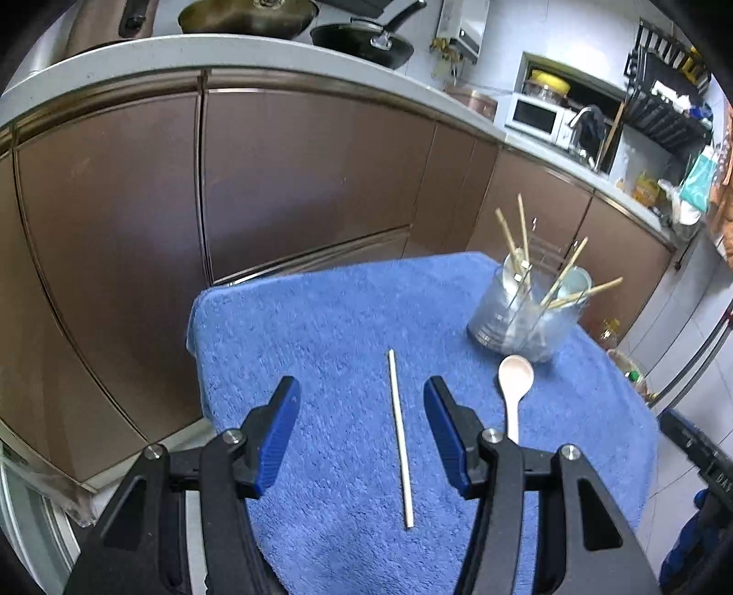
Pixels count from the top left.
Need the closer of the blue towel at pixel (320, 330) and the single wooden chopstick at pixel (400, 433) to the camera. Should be the single wooden chopstick.
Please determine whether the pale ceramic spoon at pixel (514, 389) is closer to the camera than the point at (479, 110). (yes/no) Yes.
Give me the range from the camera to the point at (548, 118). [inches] 41.0 in, roughly.
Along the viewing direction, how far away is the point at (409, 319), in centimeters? 36.6 cm, roughly.
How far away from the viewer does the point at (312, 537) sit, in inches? Approximately 6.0 in.
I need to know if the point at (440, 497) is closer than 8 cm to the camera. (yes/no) No.
